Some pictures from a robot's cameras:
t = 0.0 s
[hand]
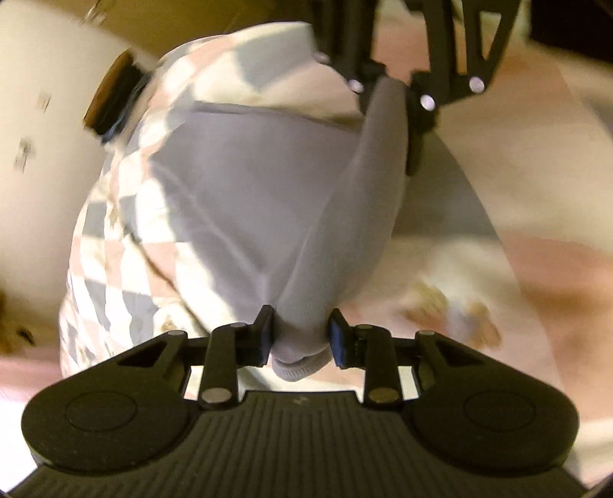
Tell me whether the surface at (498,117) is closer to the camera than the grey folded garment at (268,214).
Yes.
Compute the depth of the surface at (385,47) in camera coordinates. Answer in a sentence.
I'd estimate 7.4 inches.
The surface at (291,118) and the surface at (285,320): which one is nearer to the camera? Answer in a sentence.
The surface at (285,320) sits closer.
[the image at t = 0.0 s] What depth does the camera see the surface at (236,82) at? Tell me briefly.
Around 13.0 inches.
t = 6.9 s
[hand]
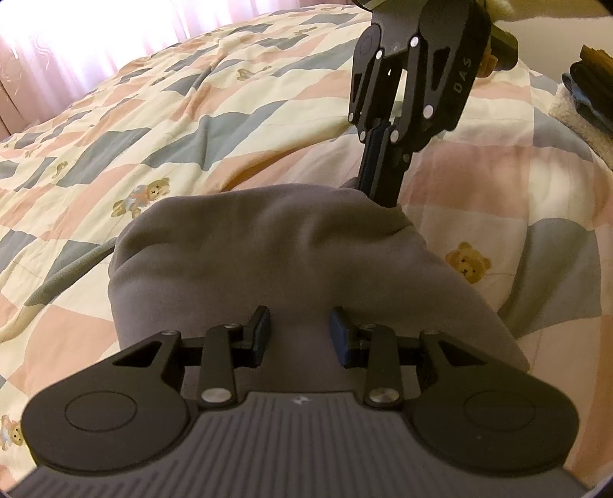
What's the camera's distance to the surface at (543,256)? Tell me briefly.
Estimated at 7.1 inches.
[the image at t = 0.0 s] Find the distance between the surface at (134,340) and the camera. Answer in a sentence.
The camera is 15.9 inches from the surface at (134,340).
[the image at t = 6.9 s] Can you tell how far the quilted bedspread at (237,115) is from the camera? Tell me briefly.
15.1 inches, roughly.
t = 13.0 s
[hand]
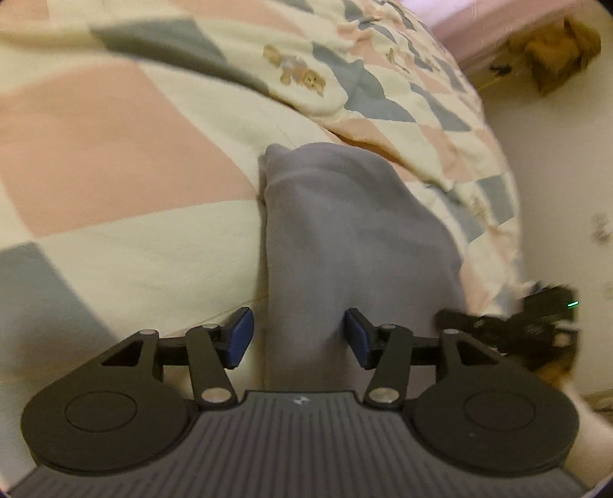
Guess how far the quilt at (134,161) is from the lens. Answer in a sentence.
It's roughly 5.2 inches from the lens.
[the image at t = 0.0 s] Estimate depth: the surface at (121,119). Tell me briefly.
25.2 inches, roughly.
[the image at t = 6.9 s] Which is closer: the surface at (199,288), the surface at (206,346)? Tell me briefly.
Looks like the surface at (206,346).
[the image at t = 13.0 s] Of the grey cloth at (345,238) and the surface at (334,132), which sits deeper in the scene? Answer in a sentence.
I'd go with the surface at (334,132).
